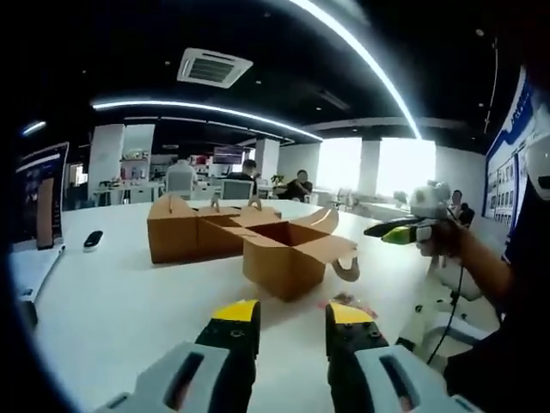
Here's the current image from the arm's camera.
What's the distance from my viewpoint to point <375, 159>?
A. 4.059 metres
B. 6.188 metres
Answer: A.
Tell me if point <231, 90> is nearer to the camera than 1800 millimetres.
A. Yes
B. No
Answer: B.
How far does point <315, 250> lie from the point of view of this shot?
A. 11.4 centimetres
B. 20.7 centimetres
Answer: B.
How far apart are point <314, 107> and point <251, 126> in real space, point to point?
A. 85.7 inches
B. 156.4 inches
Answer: A.
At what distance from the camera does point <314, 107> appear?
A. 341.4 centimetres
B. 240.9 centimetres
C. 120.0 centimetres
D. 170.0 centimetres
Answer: A.
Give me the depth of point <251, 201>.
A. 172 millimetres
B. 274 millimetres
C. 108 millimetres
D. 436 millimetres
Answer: D.
